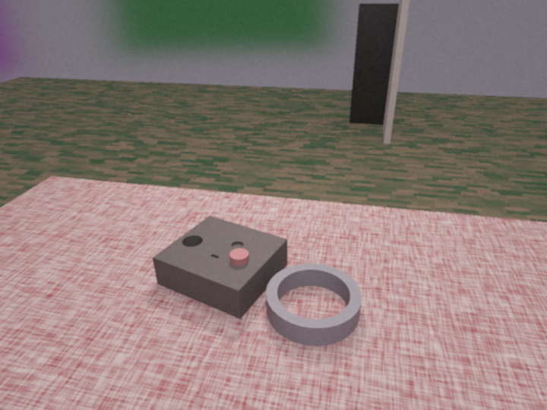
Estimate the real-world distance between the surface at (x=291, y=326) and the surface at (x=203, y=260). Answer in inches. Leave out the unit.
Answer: 5.0
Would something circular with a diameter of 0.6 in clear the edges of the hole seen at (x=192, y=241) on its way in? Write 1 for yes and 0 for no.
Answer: 1
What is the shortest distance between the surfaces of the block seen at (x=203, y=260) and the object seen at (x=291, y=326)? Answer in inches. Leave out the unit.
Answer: 0.4
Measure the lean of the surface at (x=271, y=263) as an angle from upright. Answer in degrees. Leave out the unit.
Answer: 1
